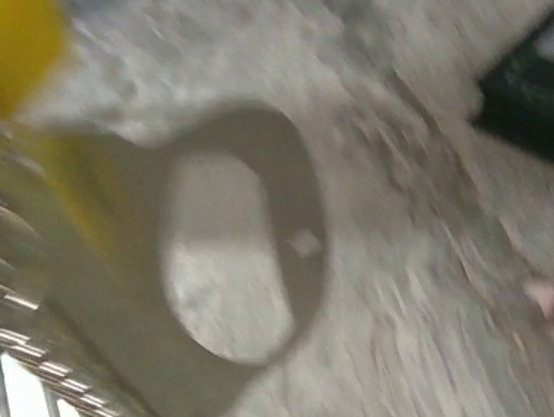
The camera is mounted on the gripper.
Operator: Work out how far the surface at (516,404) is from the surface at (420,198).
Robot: 16.1 centimetres
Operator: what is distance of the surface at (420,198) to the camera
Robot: 41.9 centimetres
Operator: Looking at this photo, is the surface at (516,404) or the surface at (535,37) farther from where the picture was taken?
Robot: the surface at (535,37)
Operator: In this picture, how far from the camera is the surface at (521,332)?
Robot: 34.1 centimetres
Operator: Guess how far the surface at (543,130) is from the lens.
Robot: 40.9 centimetres
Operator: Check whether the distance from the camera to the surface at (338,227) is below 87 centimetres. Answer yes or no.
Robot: yes
